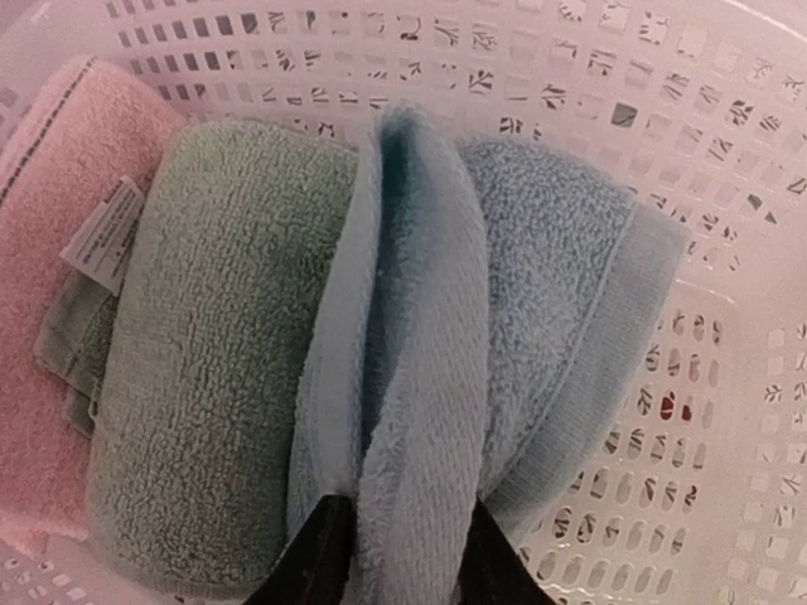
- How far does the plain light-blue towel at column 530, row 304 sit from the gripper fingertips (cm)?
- 5.8 cm
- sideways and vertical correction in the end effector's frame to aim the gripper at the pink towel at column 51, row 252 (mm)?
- Left by 106 mm, up by 56 mm
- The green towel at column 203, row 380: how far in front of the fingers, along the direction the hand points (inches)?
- 0.6 in
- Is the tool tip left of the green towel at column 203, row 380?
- No
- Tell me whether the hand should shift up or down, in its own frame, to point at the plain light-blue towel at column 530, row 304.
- Up
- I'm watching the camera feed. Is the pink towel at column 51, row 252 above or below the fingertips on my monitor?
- Above
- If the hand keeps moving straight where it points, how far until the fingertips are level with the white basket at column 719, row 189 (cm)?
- 4.7 cm
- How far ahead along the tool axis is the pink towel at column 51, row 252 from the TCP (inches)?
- 1.3 in
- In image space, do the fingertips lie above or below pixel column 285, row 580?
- Above
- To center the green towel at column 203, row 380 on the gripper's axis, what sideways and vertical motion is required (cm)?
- Left by 4.7 cm, up by 2.8 cm
